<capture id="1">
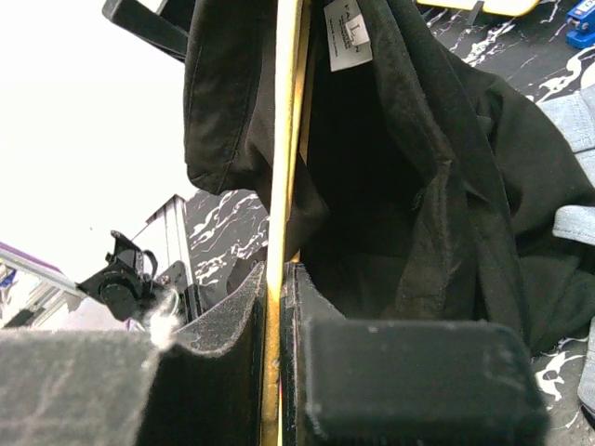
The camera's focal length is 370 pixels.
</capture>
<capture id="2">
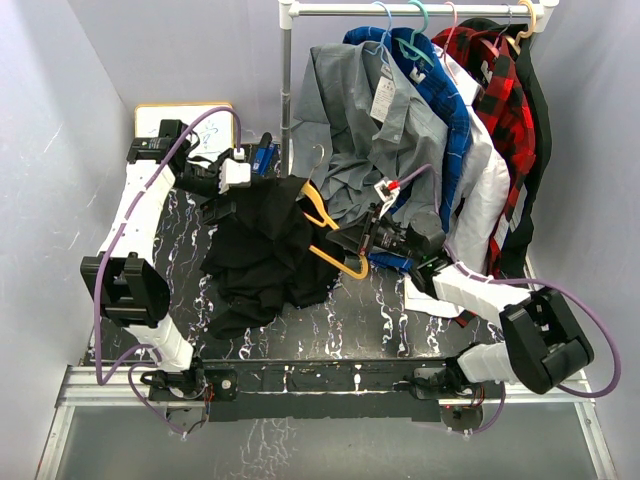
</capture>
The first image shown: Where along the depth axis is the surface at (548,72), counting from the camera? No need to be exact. 0.40m
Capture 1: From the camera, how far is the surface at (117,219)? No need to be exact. 0.78m
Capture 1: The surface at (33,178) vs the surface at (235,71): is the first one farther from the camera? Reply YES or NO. YES
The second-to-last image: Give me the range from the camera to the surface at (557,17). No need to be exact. 0.44m
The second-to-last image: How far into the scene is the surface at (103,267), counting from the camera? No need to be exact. 0.45m
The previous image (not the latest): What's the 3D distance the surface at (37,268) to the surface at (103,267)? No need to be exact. 0.40m
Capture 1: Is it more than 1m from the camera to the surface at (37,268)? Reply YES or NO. NO
